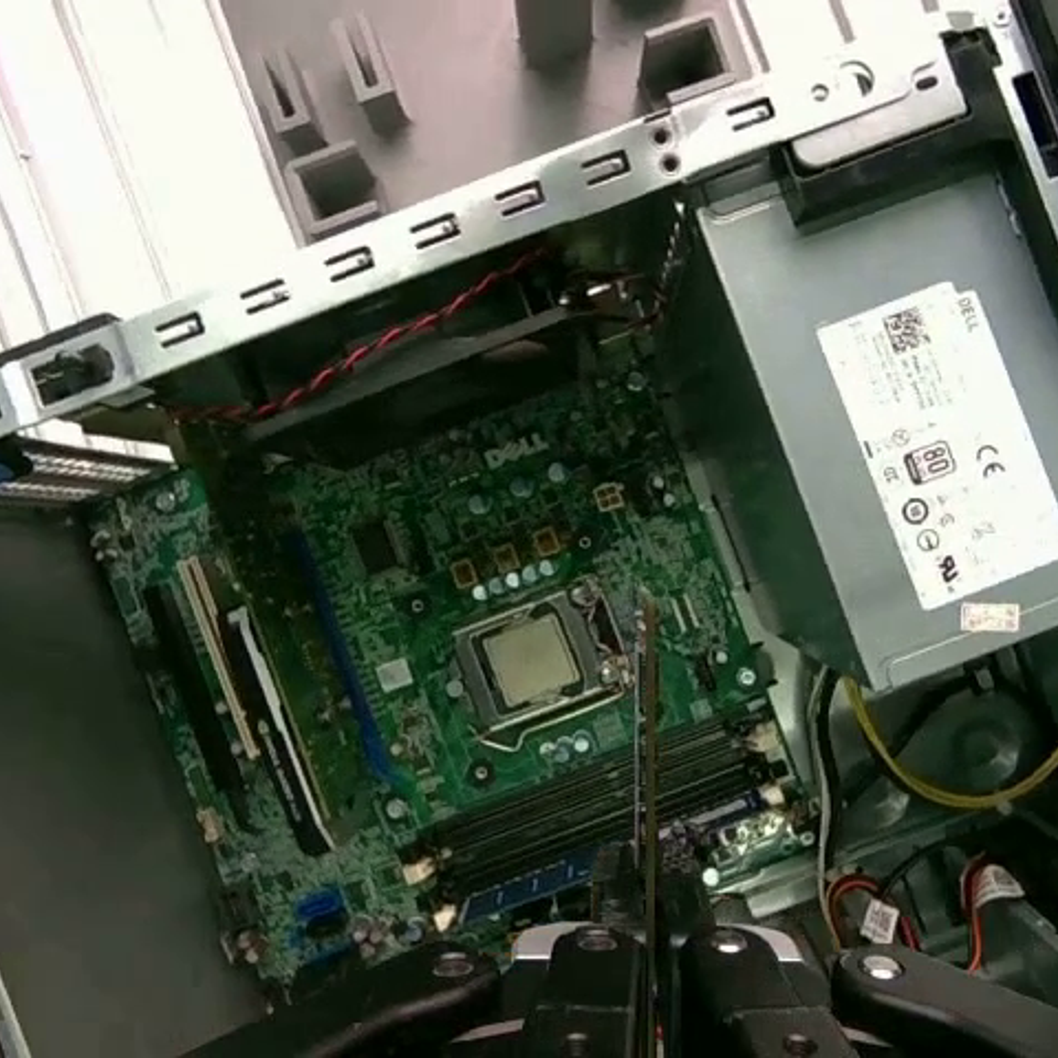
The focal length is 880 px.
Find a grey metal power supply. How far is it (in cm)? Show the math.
Position in the image: (884, 395)
Opposite edges: (823, 227), (984, 654)
Apparent size = sqrt((984 - 823)^2 + (654 - 227)^2) = 456 px
Actual size: about 11.8 cm
Distance = focal length * actual size / apparent size = 880 * 11.8 / 456 = 22.8 cm
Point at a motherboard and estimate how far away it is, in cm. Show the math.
Position in the image: (384, 644)
Opposite edges: (169, 738), (725, 583)
Apparent size = sqrt((725 - 169)^2 + (738 - 583)^2) = 577 px
Actual size: about 24.3 cm
Distance = focal length * actual size / apparent size = 880 * 24.3 / 577 = 37.1 cm
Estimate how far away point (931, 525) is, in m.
0.224
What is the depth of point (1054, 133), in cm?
21.5
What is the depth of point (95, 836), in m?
0.304
